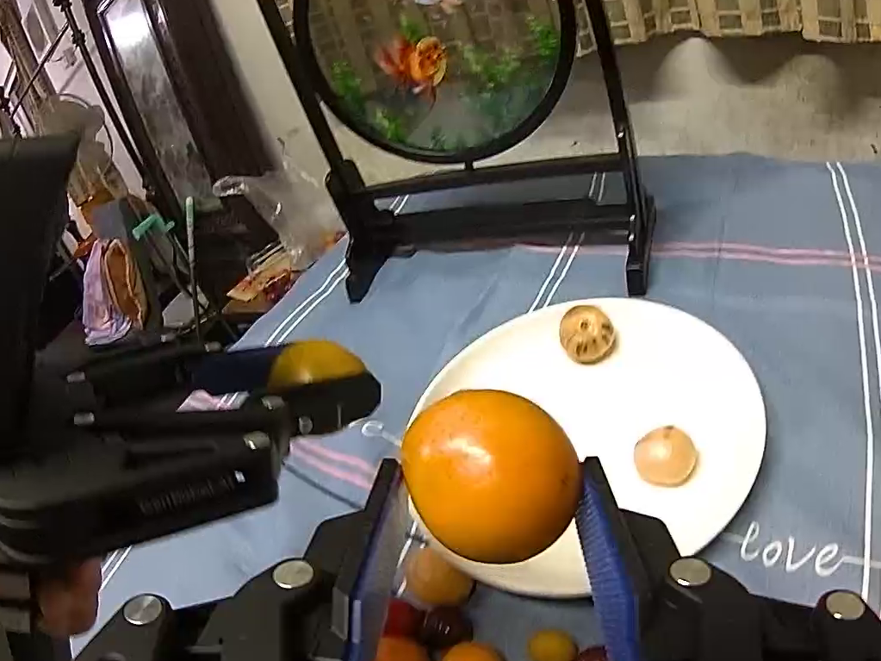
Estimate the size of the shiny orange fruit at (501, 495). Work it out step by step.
True size: about 3.8 cm
Endpoints: (457, 391), (528, 557)
Size in the image = sqrt((528 - 457)^2 + (557 - 391)^2) = 181 px
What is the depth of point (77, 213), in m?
2.390
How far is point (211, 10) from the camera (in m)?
1.217
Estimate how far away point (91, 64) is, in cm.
138.4
